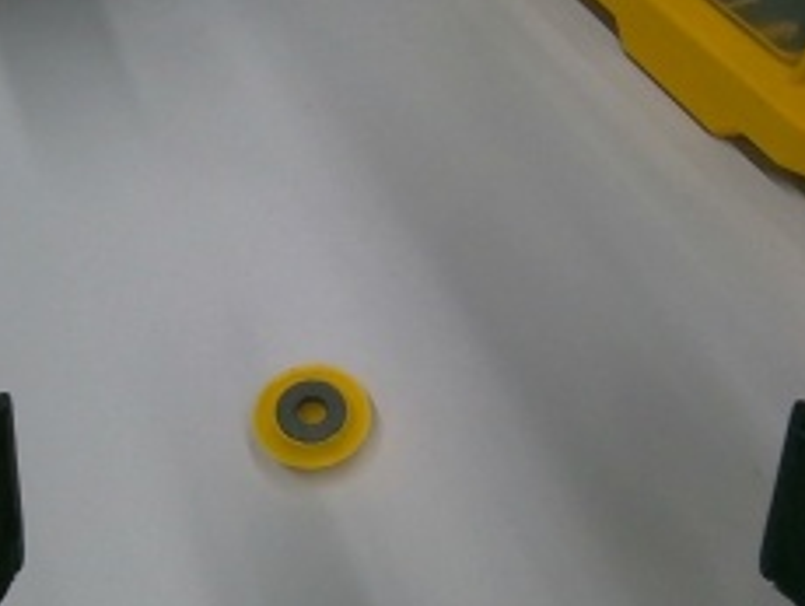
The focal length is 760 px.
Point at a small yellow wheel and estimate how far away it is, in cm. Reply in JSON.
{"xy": [313, 411], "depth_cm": 19.6}
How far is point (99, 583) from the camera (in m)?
0.179
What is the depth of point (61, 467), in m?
0.195
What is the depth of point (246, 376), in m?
0.206
